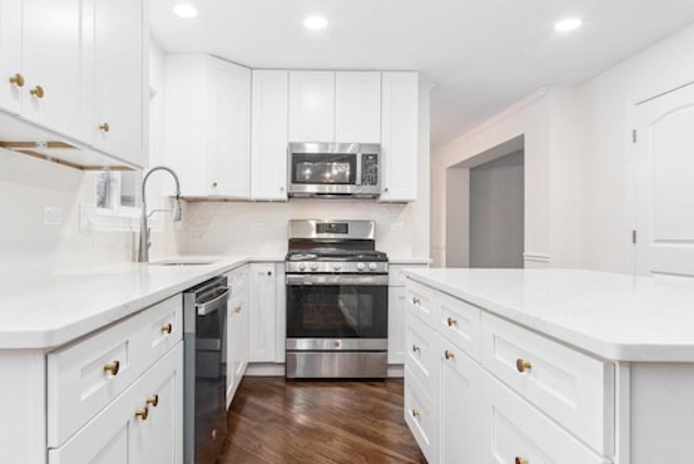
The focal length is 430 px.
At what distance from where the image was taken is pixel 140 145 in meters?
1.84

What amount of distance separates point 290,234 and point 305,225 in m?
0.16

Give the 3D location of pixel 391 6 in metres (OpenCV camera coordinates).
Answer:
(0.26, -1.37, 2.67)

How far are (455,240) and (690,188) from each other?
13.8 ft

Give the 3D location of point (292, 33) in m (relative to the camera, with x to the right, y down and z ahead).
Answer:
(-0.39, -1.36, 2.94)

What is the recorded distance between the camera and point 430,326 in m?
1.85

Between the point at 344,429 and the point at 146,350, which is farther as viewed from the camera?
the point at 344,429

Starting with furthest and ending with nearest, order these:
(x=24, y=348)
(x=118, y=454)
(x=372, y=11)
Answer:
(x=372, y=11) → (x=118, y=454) → (x=24, y=348)

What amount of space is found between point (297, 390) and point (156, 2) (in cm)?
268

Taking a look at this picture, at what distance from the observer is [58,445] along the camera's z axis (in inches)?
28.2

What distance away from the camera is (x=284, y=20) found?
276 cm

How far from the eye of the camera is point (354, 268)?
326 cm

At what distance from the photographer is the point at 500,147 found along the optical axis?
5.52m

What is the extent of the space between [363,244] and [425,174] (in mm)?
838

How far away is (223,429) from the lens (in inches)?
78.3

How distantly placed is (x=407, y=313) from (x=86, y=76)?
1.76 meters

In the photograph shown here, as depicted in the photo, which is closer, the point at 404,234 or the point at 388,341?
the point at 388,341

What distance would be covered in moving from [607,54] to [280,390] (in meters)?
3.58

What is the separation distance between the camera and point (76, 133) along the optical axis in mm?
1299

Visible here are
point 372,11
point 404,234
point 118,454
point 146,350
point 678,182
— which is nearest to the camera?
point 118,454

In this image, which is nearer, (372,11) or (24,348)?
(24,348)

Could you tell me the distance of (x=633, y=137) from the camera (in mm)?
3604

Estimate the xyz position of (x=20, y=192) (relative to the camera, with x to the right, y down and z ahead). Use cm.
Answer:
(-119, -14, 147)
